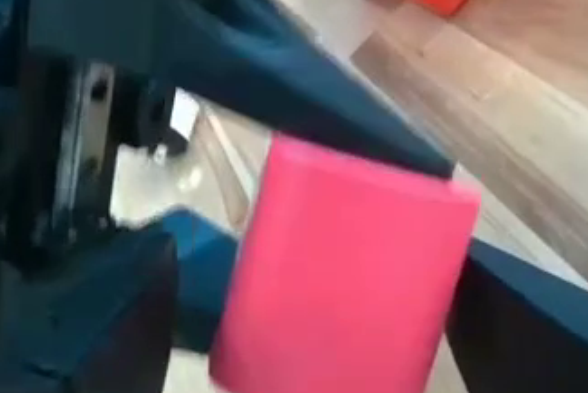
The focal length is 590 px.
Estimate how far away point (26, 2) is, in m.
0.117
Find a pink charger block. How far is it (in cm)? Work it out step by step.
Position in the image: (355, 241)
Opposite edges: (240, 261), (443, 321)
Size in the image = √((443 - 240)² + (321 - 261)²) = 212 px
True size ≈ 3.1 cm
Distance = focal length · true size / size in the image = 590 · 3.1 / 212 = 8.6 cm
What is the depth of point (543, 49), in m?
0.230
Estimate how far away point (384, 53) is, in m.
0.297
